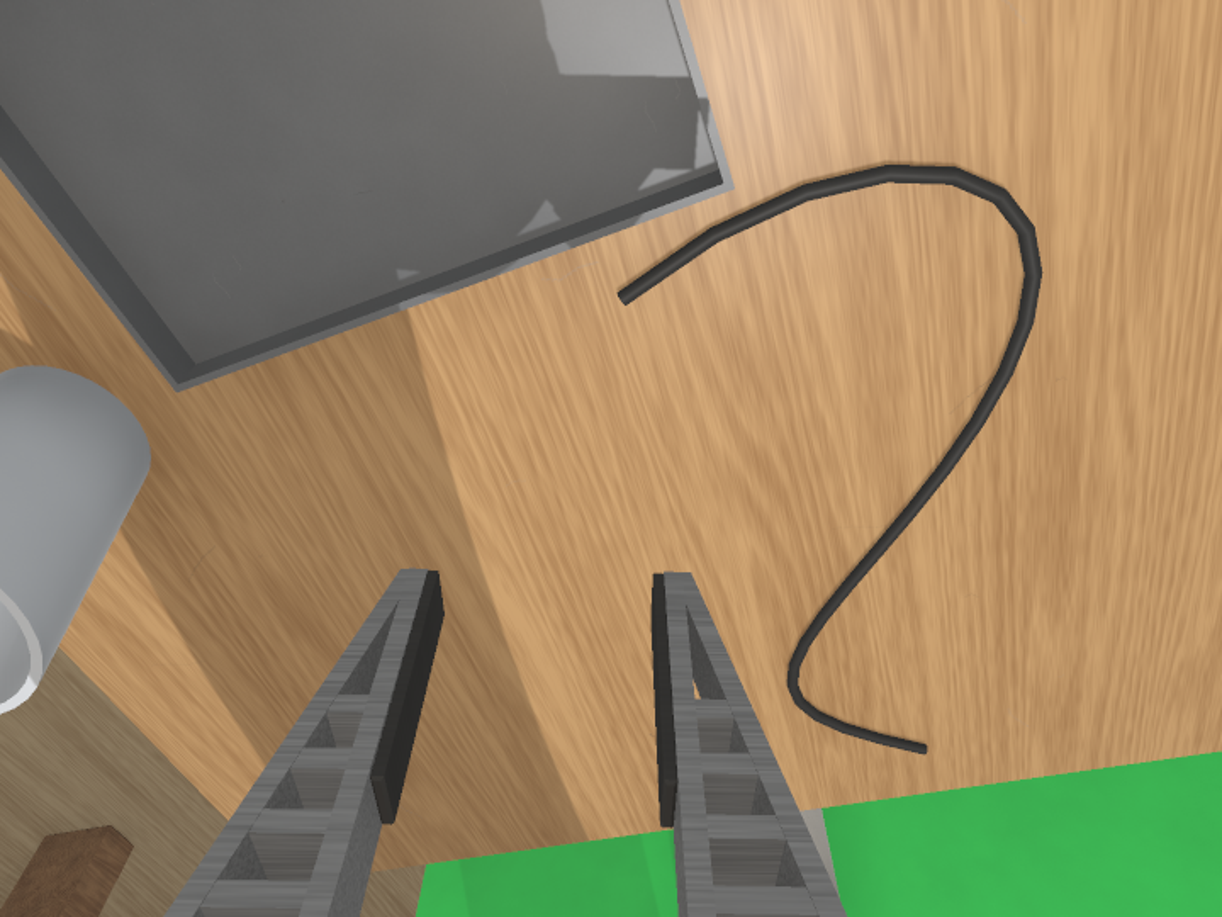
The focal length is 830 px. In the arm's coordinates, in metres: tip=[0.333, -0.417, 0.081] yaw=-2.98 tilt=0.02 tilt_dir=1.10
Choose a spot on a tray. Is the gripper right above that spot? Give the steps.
Tray: at (338, 153)
Where the gripper would land: (584, 274)
Error right in the image ≈ -0.064 m
Error up in the image ≈ 0.035 m
Image right, in the arm's axes = (cos(yaw), sin(yaw)) = (cos(-2.98), sin(-2.98)) = (-0.987, -0.161)
Image up, in the arm's axes = (-sin(yaw), cos(yaw)) = (0.161, -0.987)
Move = error right × image right + error up × image up = -0.064 × (-0.987, -0.161) + 0.035 × (0.161, -0.987) = (0.069, -0.024) m
Target = tip + move = (0.333, -0.417) + (0.069, -0.024) = (0.402, -0.441) m
Length of the move = √(0.069² + (-0.024)²) = 0.073 m
Lined up (within 0.02 m)? 0.073 ≥ 0.02, so no
